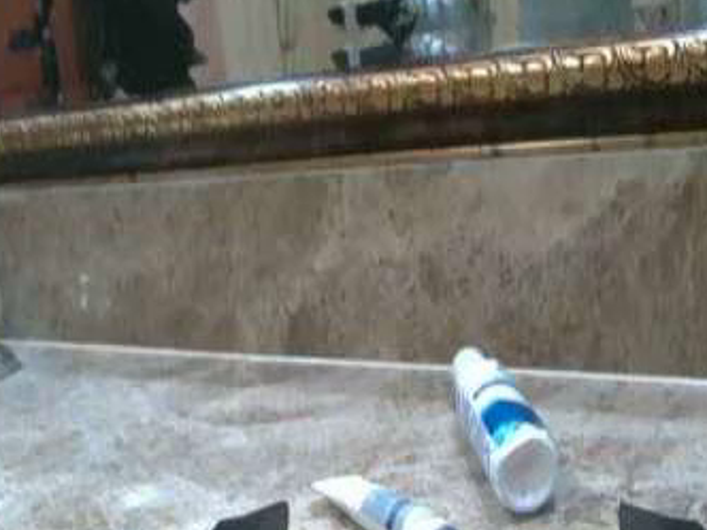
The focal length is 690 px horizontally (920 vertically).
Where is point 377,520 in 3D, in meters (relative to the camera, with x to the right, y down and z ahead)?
(0.014, 0.101, 0.363)

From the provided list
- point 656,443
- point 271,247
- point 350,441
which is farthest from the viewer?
point 271,247

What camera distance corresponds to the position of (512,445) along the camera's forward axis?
36.0 centimetres

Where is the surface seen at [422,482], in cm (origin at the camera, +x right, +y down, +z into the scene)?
(4.2, 9.9, 41.4)

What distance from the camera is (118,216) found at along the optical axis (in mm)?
682

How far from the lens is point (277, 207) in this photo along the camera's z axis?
1.957 ft

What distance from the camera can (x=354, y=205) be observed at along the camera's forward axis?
56.1 cm

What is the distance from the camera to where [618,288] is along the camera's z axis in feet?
1.549

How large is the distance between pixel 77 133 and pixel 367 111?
11.70 inches

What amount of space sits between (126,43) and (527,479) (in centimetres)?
154.9

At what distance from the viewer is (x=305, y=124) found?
0.564 metres

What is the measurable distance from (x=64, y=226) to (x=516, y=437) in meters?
0.519

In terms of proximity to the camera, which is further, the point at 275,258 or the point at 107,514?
the point at 275,258

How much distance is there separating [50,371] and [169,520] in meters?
0.317

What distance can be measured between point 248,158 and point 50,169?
232mm

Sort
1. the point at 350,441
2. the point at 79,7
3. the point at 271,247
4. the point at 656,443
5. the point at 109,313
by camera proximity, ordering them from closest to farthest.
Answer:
the point at 656,443, the point at 350,441, the point at 271,247, the point at 109,313, the point at 79,7

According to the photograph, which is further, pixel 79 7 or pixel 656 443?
pixel 79 7

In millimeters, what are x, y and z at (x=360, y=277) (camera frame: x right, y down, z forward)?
(8, 9, 569)

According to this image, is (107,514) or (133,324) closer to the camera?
(107,514)

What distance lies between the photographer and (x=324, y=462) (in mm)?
454

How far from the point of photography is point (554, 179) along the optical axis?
18.99 inches

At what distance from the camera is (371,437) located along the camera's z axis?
1.554 feet

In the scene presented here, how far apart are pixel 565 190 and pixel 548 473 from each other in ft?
0.579
